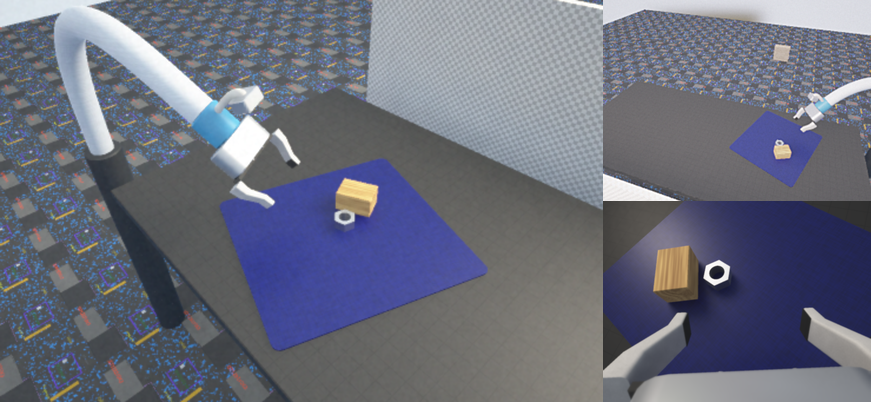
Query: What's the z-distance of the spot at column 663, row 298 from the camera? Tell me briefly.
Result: I'd estimate 11.1 in.
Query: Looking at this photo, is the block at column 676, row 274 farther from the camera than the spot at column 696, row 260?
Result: No
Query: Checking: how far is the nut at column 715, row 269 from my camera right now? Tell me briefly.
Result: About 11.7 in from the camera.
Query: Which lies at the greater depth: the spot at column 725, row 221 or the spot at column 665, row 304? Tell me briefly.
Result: The more distant is the spot at column 725, row 221.
